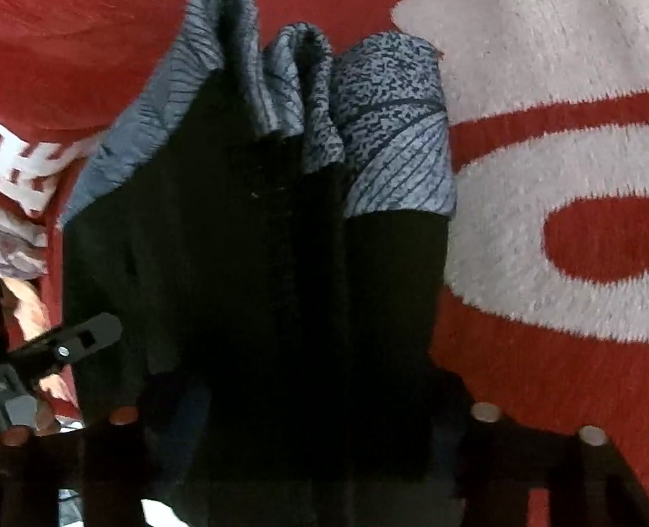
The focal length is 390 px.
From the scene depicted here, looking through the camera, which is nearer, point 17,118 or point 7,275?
point 17,118

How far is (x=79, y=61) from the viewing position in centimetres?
22.2

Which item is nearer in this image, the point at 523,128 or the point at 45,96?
the point at 523,128

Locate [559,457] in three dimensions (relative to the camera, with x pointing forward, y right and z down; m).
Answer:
(0.068, 0.053, 0.044)

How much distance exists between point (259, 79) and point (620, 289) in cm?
11.5

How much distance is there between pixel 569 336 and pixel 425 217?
0.186ft

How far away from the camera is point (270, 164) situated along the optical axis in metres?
0.098

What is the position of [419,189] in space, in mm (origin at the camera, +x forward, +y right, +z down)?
(100, 25, -19)

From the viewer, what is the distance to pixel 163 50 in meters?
0.245

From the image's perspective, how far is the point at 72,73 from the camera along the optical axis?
0.236m

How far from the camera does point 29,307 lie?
758 millimetres

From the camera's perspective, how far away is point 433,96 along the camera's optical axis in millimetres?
102

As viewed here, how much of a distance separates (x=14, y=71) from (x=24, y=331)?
2.795 ft

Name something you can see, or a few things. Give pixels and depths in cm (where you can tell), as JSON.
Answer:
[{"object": "red blanket", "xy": [628, 127], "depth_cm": 8.0}, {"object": "pants", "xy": [250, 253]}]

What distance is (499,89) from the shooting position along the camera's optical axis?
107mm

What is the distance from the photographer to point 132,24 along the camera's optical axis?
19.3cm

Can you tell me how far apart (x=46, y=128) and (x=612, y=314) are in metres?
0.419

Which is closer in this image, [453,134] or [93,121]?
[453,134]
